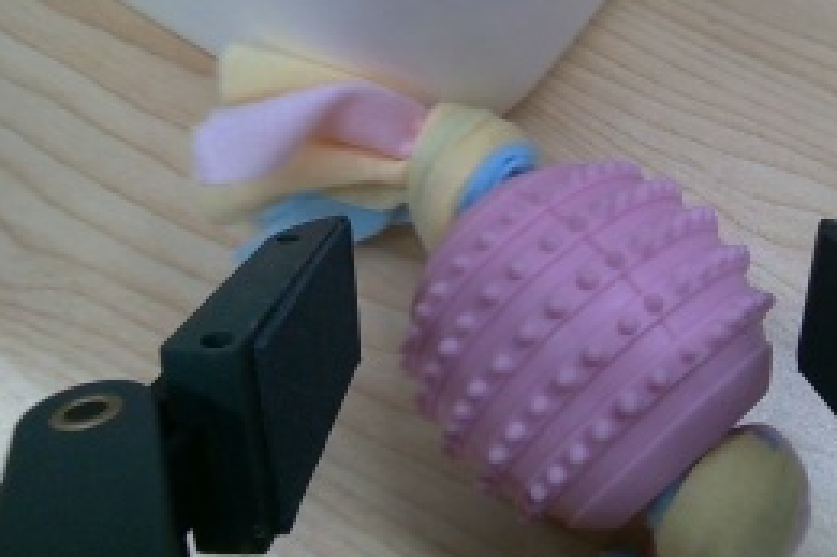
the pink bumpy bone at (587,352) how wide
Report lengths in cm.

4.3

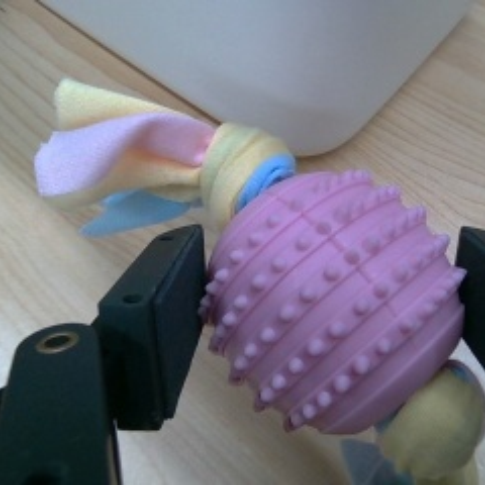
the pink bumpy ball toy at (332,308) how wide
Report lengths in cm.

5.0

